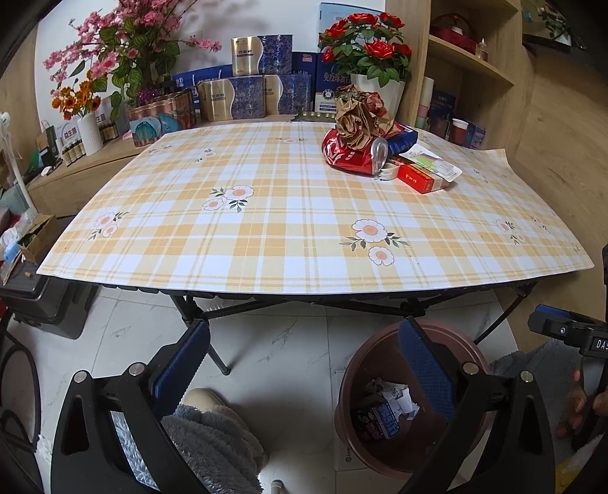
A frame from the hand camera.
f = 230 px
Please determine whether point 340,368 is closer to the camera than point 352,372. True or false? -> False
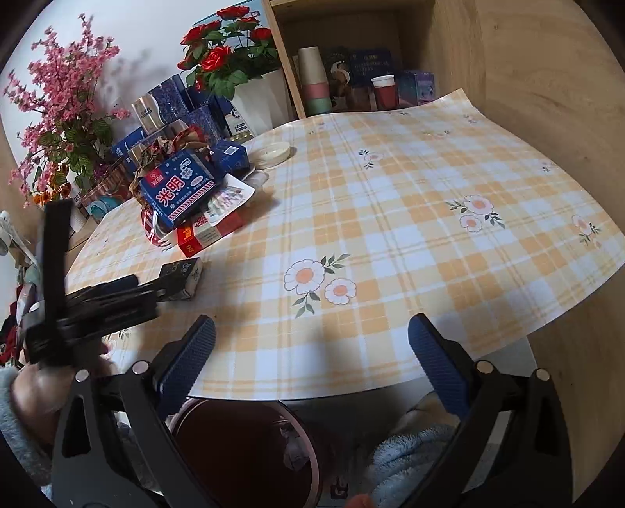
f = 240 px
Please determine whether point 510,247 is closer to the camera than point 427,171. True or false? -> True
